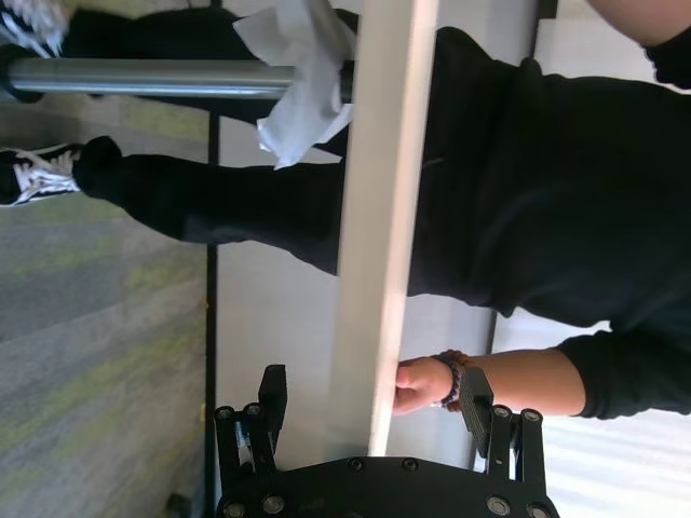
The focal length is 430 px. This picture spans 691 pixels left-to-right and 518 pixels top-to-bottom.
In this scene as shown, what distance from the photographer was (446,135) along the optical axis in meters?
0.557

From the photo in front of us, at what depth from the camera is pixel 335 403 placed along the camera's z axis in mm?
147

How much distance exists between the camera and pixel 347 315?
142 millimetres

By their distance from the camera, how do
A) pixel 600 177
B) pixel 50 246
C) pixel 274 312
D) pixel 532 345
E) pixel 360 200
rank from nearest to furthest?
1. pixel 360 200
2. pixel 600 177
3. pixel 50 246
4. pixel 532 345
5. pixel 274 312

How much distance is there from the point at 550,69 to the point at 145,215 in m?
1.099

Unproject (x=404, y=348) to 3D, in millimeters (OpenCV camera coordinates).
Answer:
(194, 285, 1404)

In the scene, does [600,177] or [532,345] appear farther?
[532,345]

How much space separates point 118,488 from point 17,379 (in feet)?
1.720

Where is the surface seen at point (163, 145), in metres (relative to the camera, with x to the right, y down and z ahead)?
(-0.532, -0.340, 1.239)

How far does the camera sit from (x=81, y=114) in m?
0.955

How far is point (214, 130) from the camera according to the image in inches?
57.38

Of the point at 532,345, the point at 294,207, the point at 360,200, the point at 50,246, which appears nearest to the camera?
the point at 360,200

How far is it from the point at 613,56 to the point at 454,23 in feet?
1.425

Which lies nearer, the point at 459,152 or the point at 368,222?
the point at 368,222

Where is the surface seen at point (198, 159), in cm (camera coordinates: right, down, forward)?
(-49.0, -34.0, 141.1)

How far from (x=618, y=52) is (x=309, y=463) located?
1.616 metres

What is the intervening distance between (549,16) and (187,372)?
5.125ft

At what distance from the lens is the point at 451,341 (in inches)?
53.65

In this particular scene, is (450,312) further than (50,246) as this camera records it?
Yes

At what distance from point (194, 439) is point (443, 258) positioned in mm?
1389

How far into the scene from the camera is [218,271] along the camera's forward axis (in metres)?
1.539

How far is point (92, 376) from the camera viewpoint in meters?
1.068

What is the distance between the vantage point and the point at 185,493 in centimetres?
156.3
